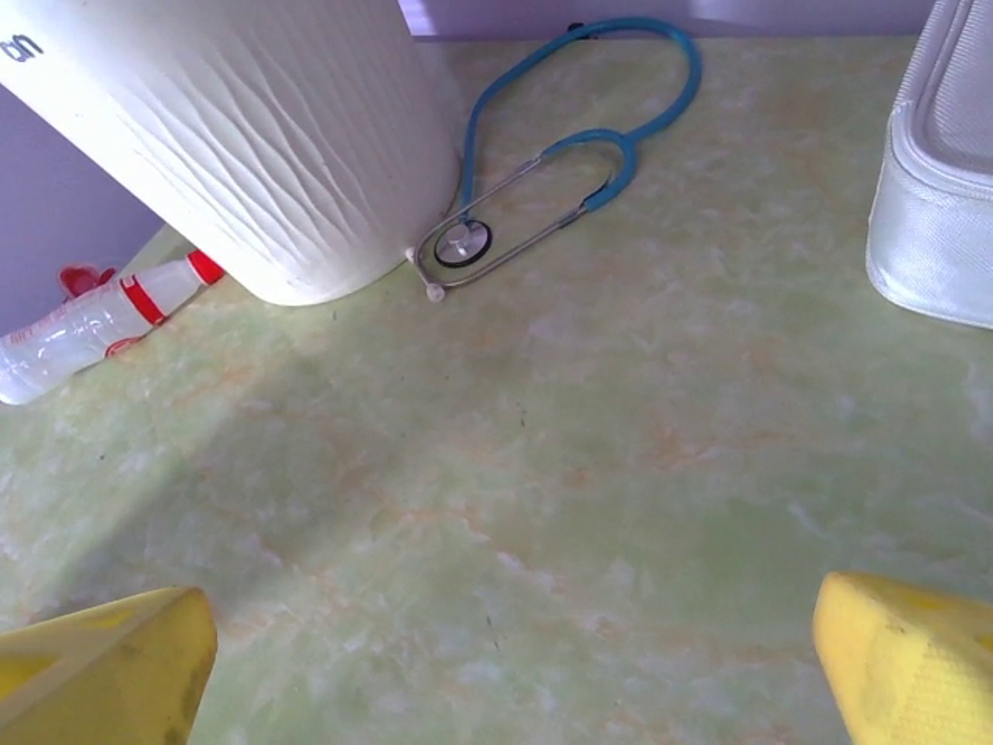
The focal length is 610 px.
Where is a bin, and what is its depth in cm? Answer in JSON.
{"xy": [264, 138], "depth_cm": 36.5}
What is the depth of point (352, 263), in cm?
45.8
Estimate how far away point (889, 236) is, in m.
0.295
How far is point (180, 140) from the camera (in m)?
0.345
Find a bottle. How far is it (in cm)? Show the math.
Location: (95, 318)
Opposite edges: (87, 291), (119, 349)
Span in pixels = sqrt((119 - 87)^2 + (349 - 291)^2) = 66 px
True span: about 5.5 cm
Depth = focal length * true span / span in pixels = 610 * 5.5 / 66 = 50.8 cm
